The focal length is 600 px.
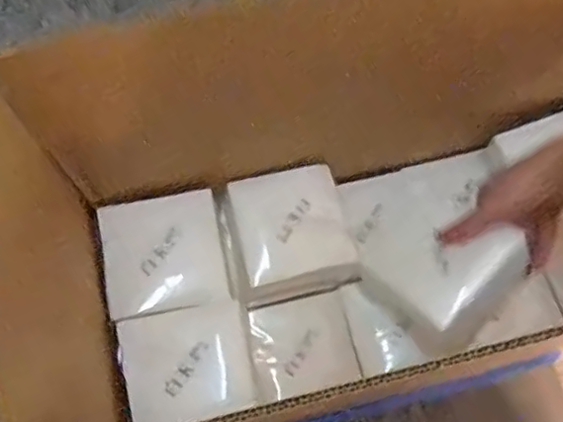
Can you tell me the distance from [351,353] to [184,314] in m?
0.206

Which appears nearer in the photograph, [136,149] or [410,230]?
[136,149]

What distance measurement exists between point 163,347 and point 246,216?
15.3 centimetres

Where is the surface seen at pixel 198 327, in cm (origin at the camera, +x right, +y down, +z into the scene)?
(-7.9, 11.1, 57.0)

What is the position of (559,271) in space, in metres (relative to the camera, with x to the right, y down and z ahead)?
(0.322, 0.070, 0.696)

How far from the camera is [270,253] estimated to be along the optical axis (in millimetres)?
616

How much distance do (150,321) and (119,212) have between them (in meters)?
0.119

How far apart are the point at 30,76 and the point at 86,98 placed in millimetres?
60

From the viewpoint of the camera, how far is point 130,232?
1.955ft

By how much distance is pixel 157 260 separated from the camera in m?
0.588

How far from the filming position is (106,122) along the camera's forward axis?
65.8 cm

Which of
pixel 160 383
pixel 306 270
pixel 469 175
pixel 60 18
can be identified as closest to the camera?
pixel 160 383

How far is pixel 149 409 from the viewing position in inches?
21.61

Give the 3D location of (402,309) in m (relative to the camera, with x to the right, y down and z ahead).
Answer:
(0.127, 0.104, 0.634)

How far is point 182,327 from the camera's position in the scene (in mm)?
566

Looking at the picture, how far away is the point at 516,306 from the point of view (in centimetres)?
72.4

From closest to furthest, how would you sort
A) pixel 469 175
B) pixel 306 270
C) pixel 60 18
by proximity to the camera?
pixel 306 270, pixel 469 175, pixel 60 18

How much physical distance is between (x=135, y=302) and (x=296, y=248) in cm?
17.0

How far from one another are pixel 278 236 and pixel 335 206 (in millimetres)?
73

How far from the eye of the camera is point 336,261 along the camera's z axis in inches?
24.75

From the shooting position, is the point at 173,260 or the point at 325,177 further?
the point at 325,177

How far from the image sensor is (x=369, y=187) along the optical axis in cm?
74.6

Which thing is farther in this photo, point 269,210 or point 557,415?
point 557,415
